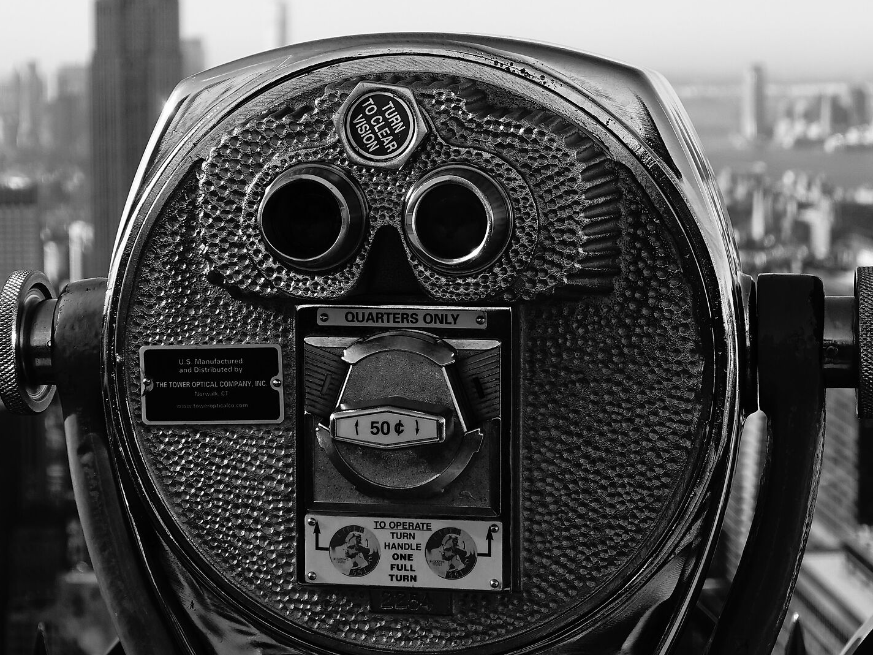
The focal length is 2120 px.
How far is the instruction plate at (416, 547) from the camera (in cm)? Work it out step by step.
Opposite edges: (305, 549), (503, 555)
Physical size ≈ 9.0 cm
Apparent size = √((503 - 305)² + (555 - 549)²) = 198 px
Distance from the camera = focal length · physical size / apparent size = 2120 · 9.0 / 198 = 96.4 cm
